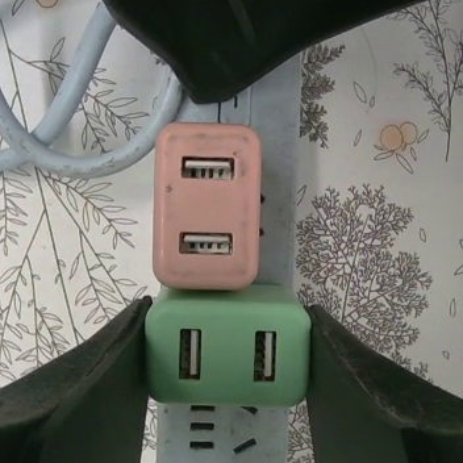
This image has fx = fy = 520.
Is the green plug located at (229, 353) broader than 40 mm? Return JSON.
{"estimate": false}
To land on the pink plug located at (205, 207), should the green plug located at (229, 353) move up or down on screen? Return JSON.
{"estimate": "up"}
